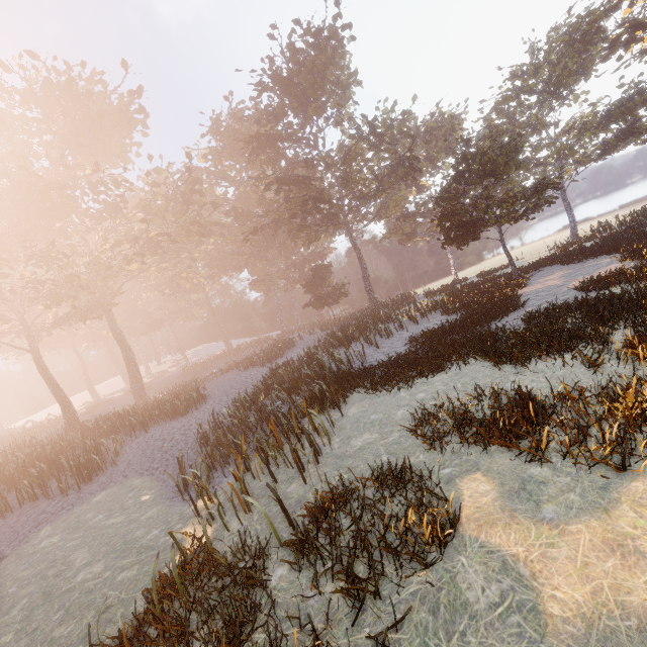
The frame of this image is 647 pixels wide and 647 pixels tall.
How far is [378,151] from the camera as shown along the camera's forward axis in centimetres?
2719

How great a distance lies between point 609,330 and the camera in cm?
795

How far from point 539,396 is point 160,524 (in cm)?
971

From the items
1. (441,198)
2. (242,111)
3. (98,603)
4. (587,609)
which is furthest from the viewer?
(242,111)

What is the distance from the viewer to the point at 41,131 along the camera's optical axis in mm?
30406

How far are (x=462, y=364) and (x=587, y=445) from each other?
550 cm

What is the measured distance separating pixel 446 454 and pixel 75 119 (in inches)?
1686

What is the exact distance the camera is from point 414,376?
1015cm

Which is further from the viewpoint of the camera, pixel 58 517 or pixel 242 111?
pixel 242 111

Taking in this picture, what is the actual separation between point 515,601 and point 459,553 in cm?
81

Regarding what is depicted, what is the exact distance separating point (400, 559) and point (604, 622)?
215cm

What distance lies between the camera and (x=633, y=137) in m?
29.5

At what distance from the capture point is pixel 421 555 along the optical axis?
418 cm

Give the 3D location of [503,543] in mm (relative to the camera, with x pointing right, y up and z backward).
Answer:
(2242, -2732, -4020)

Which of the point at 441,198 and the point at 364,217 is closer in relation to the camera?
the point at 441,198

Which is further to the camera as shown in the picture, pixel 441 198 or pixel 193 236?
pixel 193 236

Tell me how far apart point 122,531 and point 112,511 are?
290cm

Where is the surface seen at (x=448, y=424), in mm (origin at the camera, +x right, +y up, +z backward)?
(2800, -2256, -7254)

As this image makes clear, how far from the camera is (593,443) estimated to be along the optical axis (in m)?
5.00

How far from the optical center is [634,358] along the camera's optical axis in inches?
248

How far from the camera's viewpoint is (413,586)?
395 centimetres

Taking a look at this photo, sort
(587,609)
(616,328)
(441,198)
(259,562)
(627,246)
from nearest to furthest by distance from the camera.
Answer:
(587,609)
(259,562)
(616,328)
(627,246)
(441,198)

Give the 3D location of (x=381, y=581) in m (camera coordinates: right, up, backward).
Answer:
(0.75, -3.34, -4.18)
